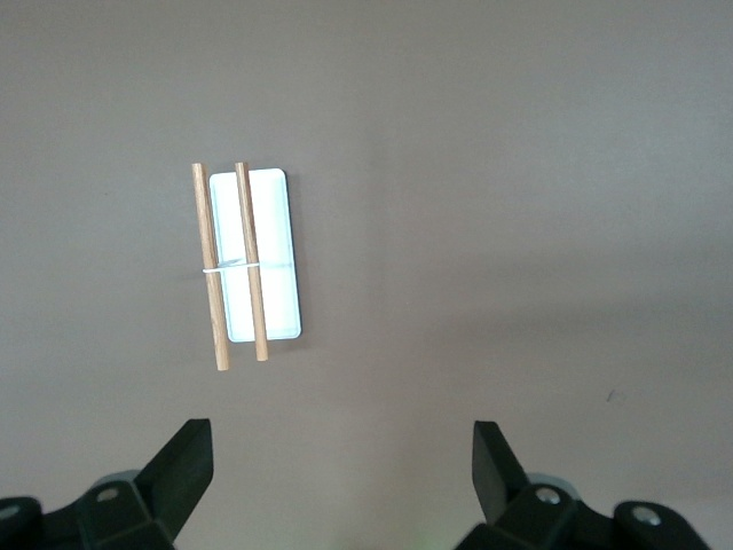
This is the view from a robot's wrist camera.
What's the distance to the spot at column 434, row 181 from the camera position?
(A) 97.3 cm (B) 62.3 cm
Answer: B
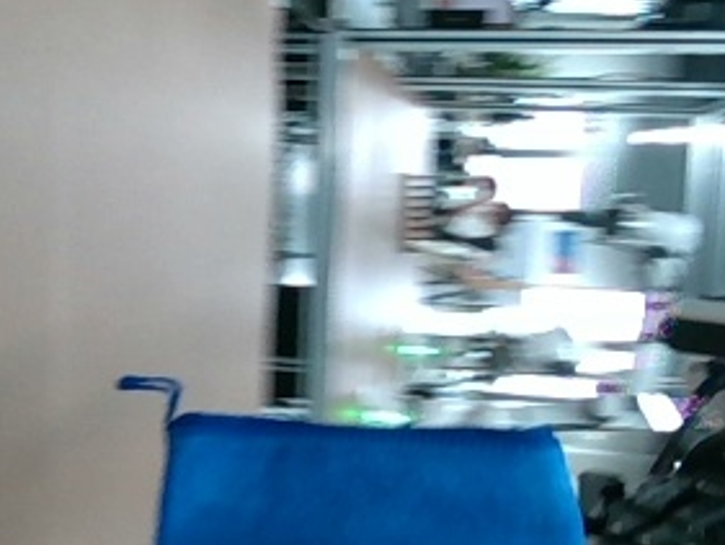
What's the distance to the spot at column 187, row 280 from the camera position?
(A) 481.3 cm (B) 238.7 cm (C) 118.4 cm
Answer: C
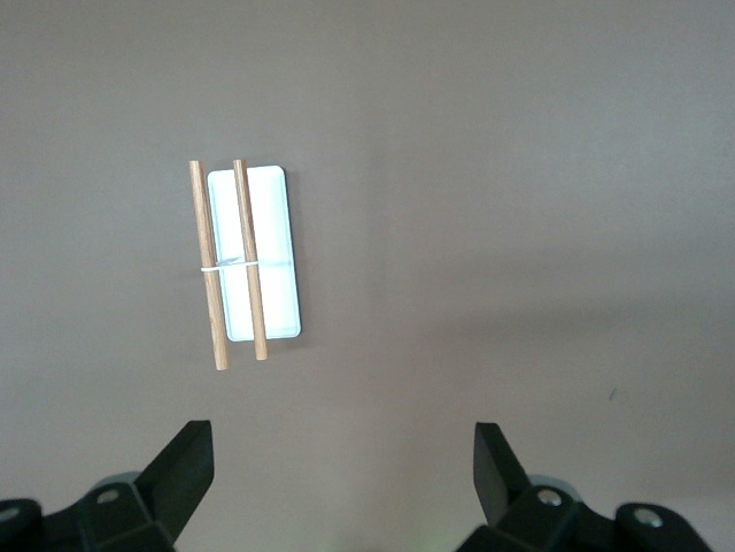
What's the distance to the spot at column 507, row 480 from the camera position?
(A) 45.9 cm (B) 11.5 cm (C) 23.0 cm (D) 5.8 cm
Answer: B
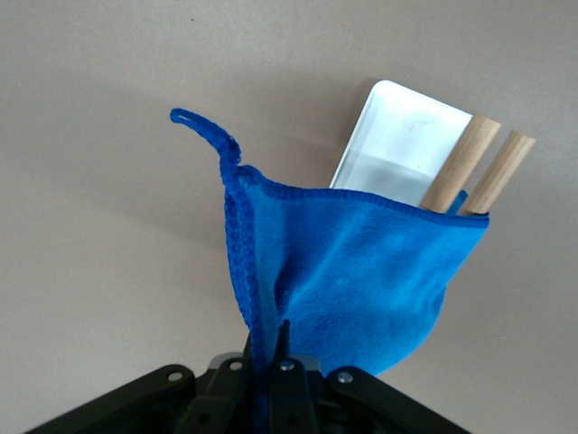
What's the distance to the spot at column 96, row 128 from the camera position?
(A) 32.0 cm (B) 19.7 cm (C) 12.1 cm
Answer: A
